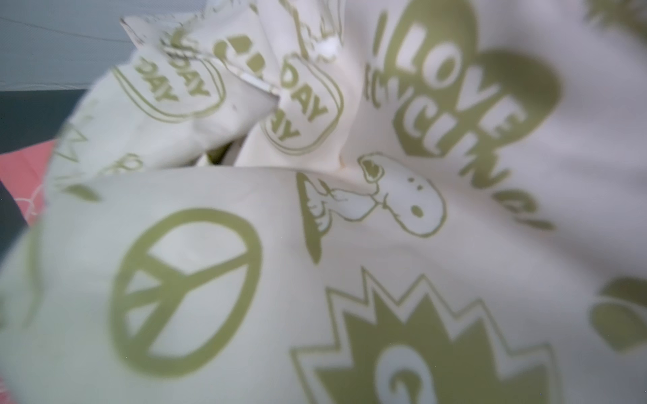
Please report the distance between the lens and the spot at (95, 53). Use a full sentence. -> In this image, the depth of the spot at (95, 53) is roughly 34.5 cm.
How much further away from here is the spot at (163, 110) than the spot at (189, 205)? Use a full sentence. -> Along the optical axis, the spot at (163, 110) is offset behind the spot at (189, 205) by 3.5 cm.
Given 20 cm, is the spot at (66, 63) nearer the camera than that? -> no
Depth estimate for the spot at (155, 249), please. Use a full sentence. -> The z-distance from the camera to the spot at (155, 249) is 5.7 cm.
